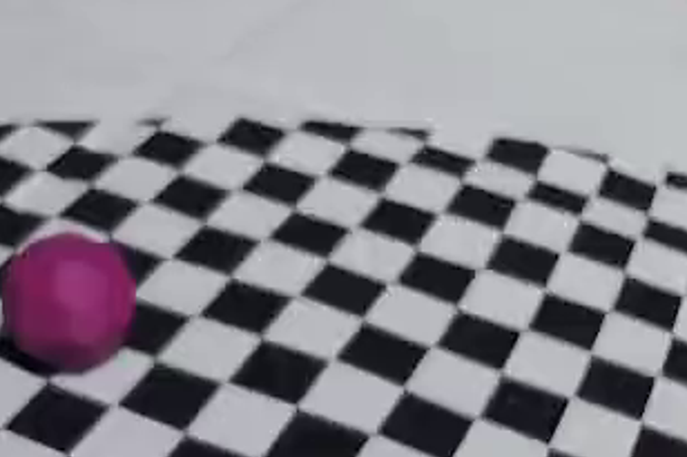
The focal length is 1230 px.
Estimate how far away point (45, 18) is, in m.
0.48
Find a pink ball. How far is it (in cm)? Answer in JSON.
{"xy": [68, 293], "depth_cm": 29.7}
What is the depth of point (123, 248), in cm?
35.6
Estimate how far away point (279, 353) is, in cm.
31.8
